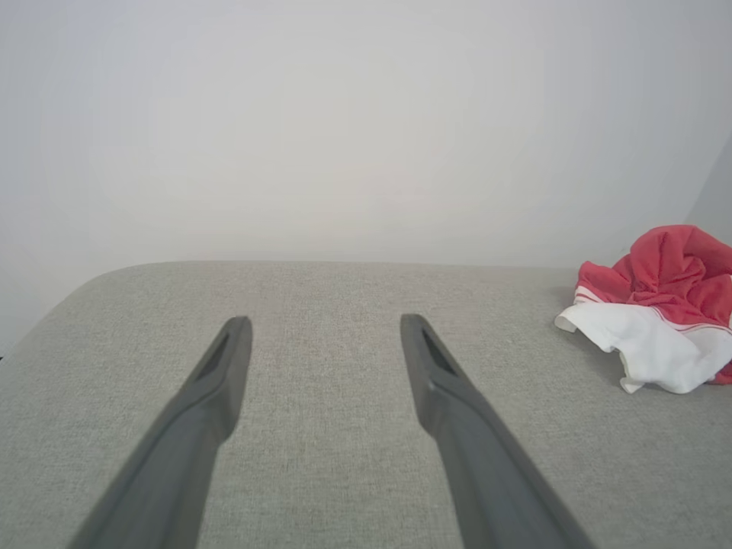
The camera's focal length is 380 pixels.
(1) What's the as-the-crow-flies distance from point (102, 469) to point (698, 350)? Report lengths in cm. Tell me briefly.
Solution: distance from point (102, 469) to point (698, 350) is roughly 44.7cm
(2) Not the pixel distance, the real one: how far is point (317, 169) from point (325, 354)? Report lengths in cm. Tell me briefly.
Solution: Point (325, 354) lies at a distance from point (317, 169) of about 36.9cm.
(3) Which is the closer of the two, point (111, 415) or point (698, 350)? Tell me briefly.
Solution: Of the two, point (111, 415) and point (698, 350), the one nearest the camera is point (111, 415).
